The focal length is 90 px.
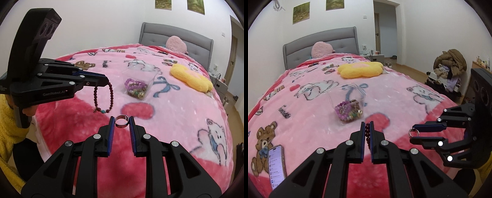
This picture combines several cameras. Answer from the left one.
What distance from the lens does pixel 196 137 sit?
15.2 centimetres

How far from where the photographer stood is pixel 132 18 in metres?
1.32

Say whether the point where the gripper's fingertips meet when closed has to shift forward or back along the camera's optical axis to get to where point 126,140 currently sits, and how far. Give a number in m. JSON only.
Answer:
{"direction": "forward", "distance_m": 0.035}

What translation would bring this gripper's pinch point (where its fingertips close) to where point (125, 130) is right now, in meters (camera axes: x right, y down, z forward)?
(0.007, 0.033, 0.054)

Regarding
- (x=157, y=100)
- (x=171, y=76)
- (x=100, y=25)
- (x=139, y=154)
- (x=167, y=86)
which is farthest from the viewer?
(x=100, y=25)

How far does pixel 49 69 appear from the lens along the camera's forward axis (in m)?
0.11

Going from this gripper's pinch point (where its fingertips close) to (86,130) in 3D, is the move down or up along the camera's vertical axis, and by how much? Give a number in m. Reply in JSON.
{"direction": "down", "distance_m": 0.031}

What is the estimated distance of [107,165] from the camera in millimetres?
116

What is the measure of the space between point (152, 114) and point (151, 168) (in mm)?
183

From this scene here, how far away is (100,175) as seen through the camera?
10.1 centimetres

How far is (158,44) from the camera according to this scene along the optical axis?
152.6cm

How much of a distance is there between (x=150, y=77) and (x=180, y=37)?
64.75 inches

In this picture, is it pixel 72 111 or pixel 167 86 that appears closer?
pixel 72 111

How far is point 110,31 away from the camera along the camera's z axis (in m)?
1.17

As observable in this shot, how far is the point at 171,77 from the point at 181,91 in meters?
0.16

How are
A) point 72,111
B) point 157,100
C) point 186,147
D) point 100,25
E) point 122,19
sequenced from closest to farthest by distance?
point 186,147, point 72,111, point 157,100, point 100,25, point 122,19

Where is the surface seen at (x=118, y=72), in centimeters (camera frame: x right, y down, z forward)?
(-1.4, -11.3, 42.2)

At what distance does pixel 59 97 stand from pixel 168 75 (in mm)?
517

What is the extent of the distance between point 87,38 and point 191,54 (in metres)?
1.69

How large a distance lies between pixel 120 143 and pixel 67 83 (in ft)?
0.44

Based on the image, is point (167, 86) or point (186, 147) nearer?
point (186, 147)

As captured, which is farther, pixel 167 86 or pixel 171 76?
pixel 171 76

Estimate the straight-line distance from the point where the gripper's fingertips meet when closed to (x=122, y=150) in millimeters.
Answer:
59

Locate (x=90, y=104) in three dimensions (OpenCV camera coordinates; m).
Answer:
(-0.082, 0.021, 0.240)

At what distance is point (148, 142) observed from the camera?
70 millimetres

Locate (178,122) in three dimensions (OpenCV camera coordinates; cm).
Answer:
(14.1, 6.5, 19.3)
